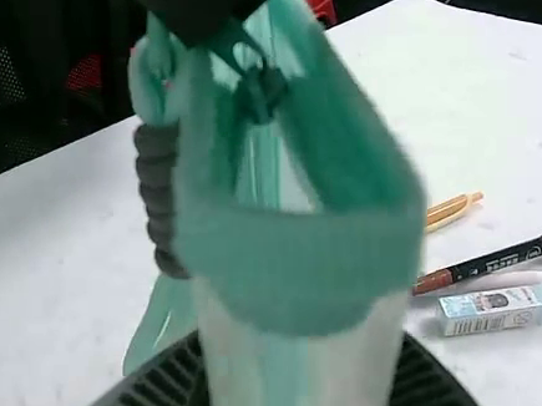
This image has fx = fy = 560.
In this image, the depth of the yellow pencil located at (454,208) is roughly 0.371 metres.
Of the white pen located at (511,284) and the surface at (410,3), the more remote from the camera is the surface at (410,3).
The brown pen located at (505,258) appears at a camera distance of 0.319 metres.
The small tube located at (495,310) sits 0.293 metres from the camera.
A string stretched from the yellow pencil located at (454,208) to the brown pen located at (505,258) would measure 0.060 metres.
